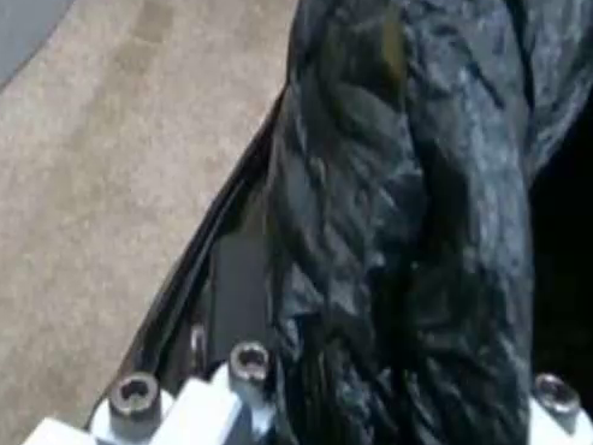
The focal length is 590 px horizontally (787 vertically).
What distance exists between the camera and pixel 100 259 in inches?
21.06

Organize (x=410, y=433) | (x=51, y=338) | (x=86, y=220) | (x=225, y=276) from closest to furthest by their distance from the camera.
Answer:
(x=410, y=433), (x=225, y=276), (x=51, y=338), (x=86, y=220)

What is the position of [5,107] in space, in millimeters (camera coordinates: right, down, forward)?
(-306, -91, 594)

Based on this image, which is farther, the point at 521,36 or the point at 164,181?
the point at 164,181

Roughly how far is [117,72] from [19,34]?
120 millimetres

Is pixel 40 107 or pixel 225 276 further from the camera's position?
pixel 40 107

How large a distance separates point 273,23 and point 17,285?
52.1cm

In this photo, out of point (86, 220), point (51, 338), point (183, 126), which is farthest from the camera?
point (183, 126)

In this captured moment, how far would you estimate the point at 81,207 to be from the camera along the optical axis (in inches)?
22.04

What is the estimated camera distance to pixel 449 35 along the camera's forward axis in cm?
8.8

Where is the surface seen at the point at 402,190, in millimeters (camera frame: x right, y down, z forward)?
(15, -3, 84)

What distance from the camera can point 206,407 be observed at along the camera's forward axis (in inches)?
3.19

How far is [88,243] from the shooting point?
54.0 centimetres

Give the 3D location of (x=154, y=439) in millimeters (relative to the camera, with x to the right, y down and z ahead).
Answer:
(-19, 21, 76)

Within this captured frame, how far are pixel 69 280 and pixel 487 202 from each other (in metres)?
0.49

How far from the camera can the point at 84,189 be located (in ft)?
1.88

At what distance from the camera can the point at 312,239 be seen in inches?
3.52

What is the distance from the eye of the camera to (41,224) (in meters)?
0.53

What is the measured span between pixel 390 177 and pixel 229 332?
0.03m

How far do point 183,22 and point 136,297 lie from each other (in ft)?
1.24

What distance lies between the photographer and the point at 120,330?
50.2 cm

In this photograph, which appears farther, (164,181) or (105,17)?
(105,17)
